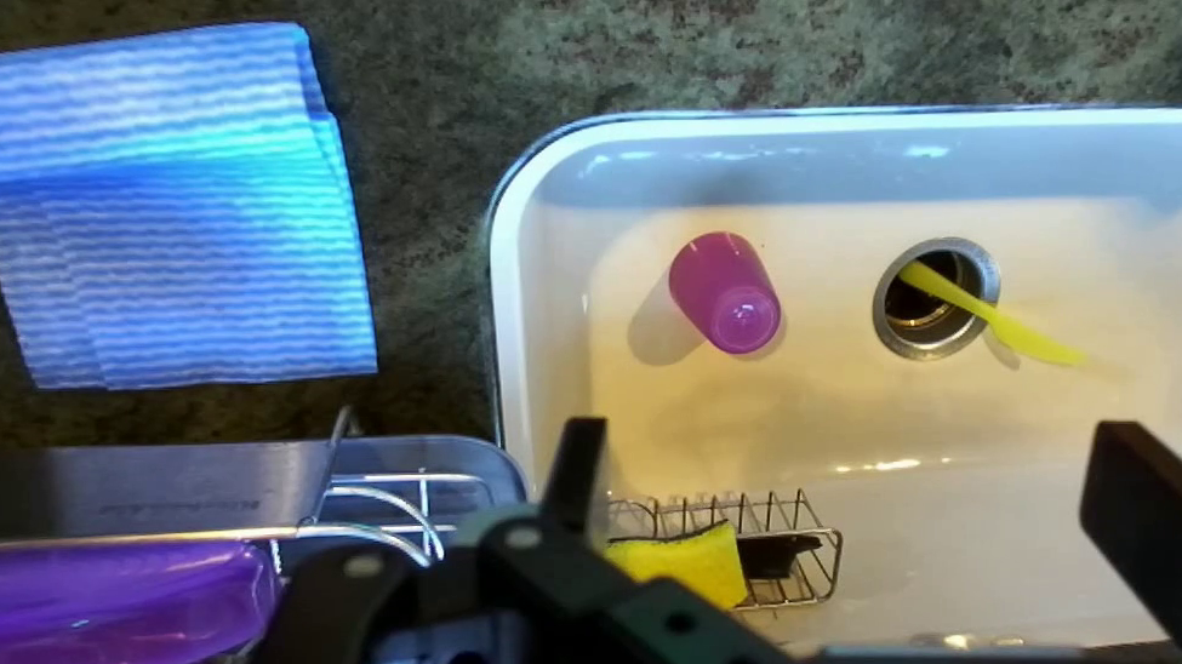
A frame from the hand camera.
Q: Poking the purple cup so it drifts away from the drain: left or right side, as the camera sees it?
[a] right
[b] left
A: [a] right
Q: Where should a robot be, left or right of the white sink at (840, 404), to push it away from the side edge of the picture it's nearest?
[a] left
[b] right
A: [b] right
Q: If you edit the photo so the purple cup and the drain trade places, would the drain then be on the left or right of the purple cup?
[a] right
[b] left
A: [b] left
